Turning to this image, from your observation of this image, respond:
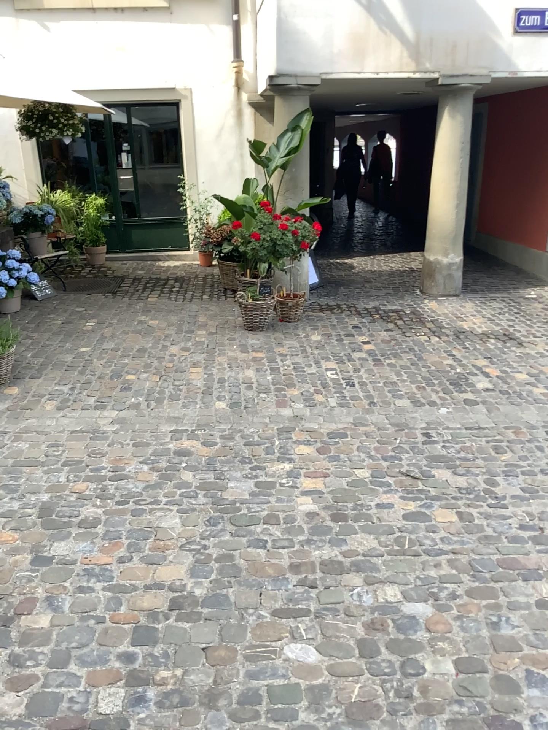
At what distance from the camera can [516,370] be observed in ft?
15.0

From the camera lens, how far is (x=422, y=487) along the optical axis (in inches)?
117

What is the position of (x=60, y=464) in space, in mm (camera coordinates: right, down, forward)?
(-1101, 558, 3137)

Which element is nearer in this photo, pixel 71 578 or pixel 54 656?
pixel 54 656

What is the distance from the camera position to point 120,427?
3584mm

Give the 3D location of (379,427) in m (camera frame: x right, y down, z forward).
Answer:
(0.64, 0.43, 3.65)

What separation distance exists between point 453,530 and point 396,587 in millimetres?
497

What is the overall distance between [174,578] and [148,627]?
26cm

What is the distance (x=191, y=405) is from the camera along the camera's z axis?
3938 mm

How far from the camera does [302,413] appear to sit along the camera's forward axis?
12.6 ft

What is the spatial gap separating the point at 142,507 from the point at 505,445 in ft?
6.67

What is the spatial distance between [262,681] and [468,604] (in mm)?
814

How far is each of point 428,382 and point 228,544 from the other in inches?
92.3

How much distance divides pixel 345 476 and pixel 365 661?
1.20 metres

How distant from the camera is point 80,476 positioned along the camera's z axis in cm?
302

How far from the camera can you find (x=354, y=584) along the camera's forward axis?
229cm

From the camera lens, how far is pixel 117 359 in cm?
478

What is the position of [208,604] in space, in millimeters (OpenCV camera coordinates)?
(-232, 890, 2180)

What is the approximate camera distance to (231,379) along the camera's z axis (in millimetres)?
4402

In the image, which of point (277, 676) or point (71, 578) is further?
point (71, 578)
